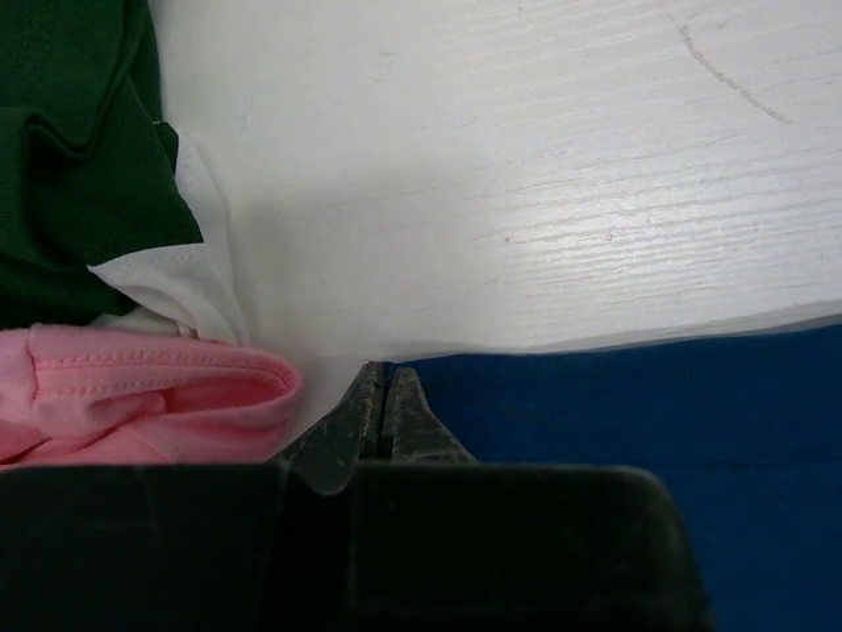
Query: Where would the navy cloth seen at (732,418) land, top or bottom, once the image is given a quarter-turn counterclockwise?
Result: top
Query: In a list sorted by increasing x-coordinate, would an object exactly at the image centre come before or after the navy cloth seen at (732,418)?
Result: before
